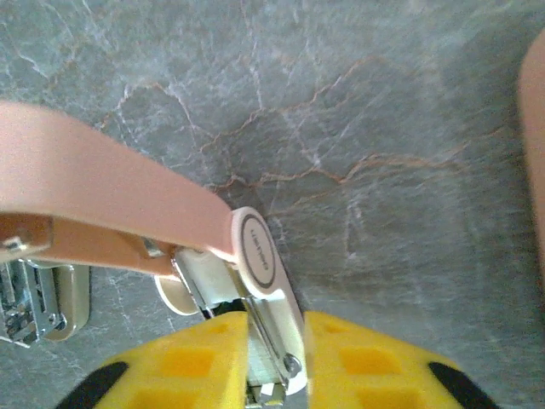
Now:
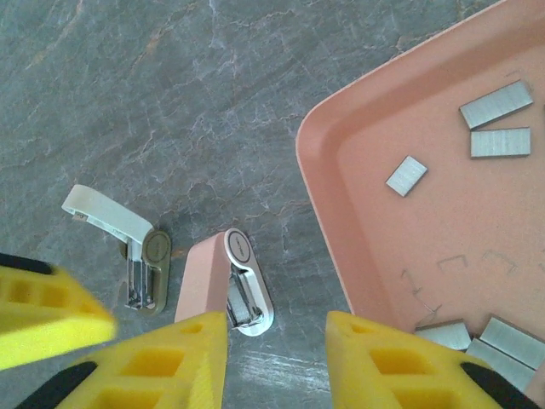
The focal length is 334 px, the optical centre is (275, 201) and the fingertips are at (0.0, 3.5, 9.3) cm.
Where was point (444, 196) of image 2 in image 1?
out of view
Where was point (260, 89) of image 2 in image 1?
out of view
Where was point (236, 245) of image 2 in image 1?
[253, 249]
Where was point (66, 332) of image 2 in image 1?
out of view
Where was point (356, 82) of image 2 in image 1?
out of view
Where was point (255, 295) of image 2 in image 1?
[284, 334]
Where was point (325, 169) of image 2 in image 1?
out of view
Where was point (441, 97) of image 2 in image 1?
out of view
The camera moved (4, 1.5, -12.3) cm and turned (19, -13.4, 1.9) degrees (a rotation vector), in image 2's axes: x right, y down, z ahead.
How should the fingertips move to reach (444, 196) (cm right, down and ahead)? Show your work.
Same point in image 1: out of view, so can't triangulate
Depth by eye ≈ 16.6 cm
Right of the camera = (x − centre x) × depth / focal length = (444 − 275) × 16.6 / 334 = 8.4 cm
Down from the camera = (y − centre y) × depth / focal length = (196 − 201) × 16.6 / 334 = -0.2 cm
From the fingertips = (right, down, depth) − fingertips = (8.4, -0.2, 16.6) − (0.0, 3.5, 9.3) = (8.4, -3.7, 7.3) cm
Is that point where the fingertips would close? no
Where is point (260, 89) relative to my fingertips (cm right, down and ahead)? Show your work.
Same point in image 1: out of view, so can't triangulate
Depth by eye ≈ 21.8 cm
Right of the camera = (x − centre x) × depth / focal length = (260 − 275) × 21.8 / 334 = -1.0 cm
Down from the camera = (y − centre y) × depth / focal length = (89 − 201) × 21.8 / 334 = -7.3 cm
From the fingertips = (right, down, depth) − fingertips = (-1.0, -7.3, 21.8) − (0.0, 3.5, 9.3) = (-1.0, -10.8, 12.5) cm
Is that point where the fingertips would close? no
